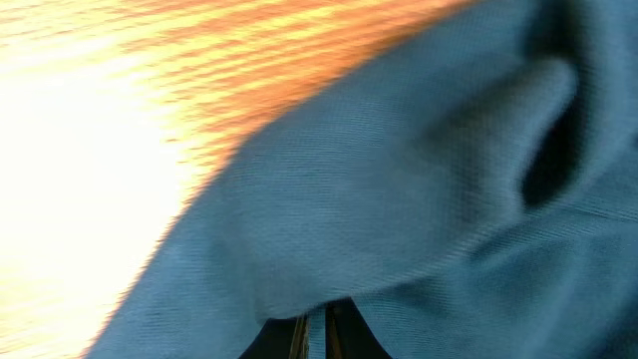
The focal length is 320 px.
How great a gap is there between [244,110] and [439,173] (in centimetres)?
6.1

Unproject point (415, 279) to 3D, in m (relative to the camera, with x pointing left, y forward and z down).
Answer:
(-0.030, 0.101, 0.031)

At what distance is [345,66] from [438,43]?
0.097 ft

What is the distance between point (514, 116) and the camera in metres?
0.096

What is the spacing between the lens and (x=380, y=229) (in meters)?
0.100

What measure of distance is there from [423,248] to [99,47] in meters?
0.109

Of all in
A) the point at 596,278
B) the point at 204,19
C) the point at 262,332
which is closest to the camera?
the point at 262,332

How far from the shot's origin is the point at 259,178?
9.5 centimetres

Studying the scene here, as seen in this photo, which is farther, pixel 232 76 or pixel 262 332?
pixel 232 76

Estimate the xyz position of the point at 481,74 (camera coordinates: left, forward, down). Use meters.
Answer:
(-0.050, 0.100, -0.033)

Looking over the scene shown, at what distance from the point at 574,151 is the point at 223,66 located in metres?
0.111

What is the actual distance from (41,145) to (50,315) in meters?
0.051

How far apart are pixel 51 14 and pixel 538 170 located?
0.150 m

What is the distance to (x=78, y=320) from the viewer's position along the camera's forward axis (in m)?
0.097

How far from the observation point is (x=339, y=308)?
7.3 cm

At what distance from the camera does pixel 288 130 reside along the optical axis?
0.313ft

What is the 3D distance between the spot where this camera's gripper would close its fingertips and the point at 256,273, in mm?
19

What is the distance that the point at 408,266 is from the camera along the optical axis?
0.100 metres

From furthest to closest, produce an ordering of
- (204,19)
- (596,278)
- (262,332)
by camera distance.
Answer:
(596,278) > (204,19) > (262,332)

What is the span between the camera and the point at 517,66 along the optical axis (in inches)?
3.93

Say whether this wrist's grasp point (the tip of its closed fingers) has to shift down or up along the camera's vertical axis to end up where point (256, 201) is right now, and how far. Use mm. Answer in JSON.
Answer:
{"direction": "up", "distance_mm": 27}

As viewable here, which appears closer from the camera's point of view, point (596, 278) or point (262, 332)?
point (262, 332)

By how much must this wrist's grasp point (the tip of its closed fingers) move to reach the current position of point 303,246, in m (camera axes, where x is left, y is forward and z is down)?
(0.004, 0.001, -0.014)

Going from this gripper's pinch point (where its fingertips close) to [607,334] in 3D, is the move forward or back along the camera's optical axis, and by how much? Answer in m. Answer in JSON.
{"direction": "forward", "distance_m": 0.019}

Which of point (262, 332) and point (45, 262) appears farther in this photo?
point (45, 262)

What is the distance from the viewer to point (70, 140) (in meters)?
0.090

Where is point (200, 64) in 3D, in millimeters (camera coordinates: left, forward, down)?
(33, 90, -32)
